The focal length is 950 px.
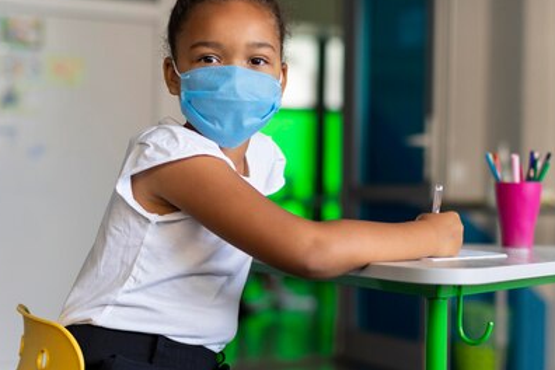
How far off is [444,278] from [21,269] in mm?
3002

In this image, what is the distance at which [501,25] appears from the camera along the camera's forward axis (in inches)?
168

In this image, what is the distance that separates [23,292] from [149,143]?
9.32 ft

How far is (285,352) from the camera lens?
4.65 meters

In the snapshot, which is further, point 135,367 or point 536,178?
point 536,178

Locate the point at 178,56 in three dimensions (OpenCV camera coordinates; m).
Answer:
(-0.14, -0.19, 1.40)

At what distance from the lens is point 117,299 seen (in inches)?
49.0

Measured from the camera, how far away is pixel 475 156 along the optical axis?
4.36 meters

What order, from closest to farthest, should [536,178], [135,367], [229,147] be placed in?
[135,367] < [229,147] < [536,178]

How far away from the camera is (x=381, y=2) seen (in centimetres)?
442

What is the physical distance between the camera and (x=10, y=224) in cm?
389

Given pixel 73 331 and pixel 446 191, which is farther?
pixel 446 191

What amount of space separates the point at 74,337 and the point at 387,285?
42 centimetres

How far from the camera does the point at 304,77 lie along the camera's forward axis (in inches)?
290

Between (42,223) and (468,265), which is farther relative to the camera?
(42,223)

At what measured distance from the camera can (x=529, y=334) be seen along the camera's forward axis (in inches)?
157

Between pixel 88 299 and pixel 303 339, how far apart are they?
3.95 meters

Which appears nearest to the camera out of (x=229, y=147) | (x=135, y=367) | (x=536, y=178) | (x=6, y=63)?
(x=135, y=367)

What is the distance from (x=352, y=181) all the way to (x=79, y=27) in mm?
1447

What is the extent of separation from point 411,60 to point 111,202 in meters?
3.07

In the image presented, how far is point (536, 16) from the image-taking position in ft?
13.3

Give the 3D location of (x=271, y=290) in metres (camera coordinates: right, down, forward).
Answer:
(-0.04, 0.73, 6.50)

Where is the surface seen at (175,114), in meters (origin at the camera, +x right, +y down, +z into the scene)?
(-0.44, -0.31, 4.17)
